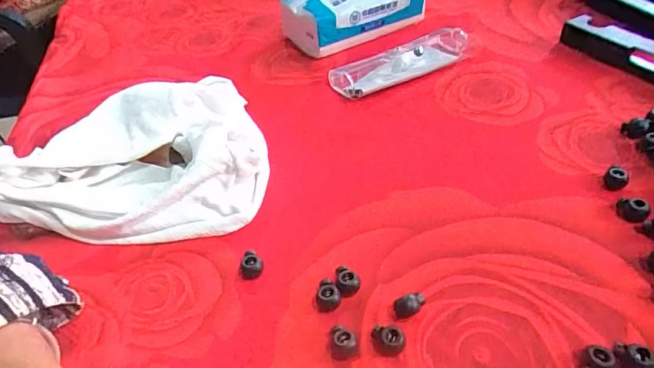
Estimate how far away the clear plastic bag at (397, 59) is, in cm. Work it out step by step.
Endpoints: (333, 89), (468, 38)
True span ≈ 15.4 cm
Span in pixels = √((468 − 333)² + (89 − 38)²) = 144 px
Focal length ≈ 450 px
Distance = focal length × true span / span in pixels = 450 × 15.4 / 144 = 48.1 cm
